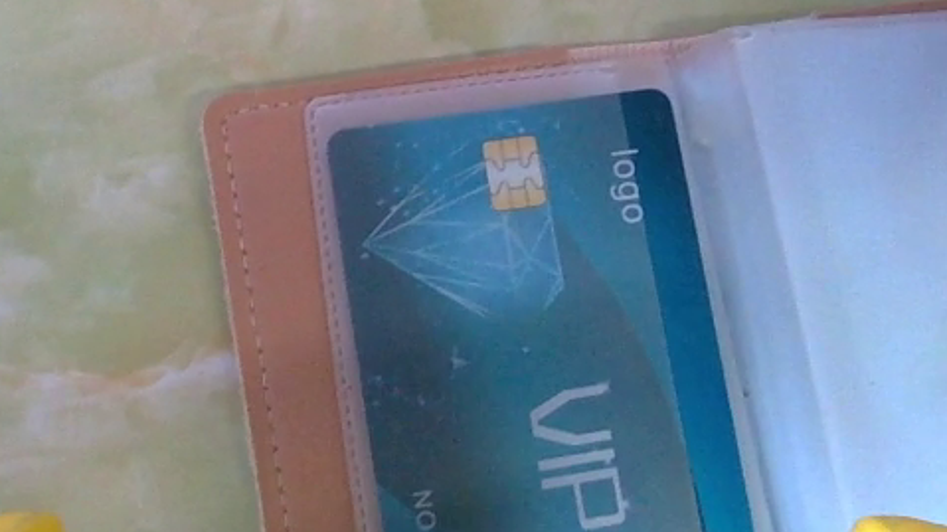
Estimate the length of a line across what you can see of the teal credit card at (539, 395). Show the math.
Actual size: about 5.5 cm
Edge pixels: (367, 427), (721, 362)
Size in the image = sqrt((721 - 367)^2 + (427 - 362)^2) = 360 px
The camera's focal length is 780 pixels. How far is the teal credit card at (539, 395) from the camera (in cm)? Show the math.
Depth = focal length * actual size / size in the image = 780 * 5.5 / 360 = 11.9 cm
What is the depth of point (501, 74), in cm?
12.6
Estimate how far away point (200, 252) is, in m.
0.123
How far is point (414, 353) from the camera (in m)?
0.116
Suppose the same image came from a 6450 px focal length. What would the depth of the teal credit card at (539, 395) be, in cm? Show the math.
Depth = focal length * actual size / size in the image = 6450 * 5.5 / 360 = 98.5 cm
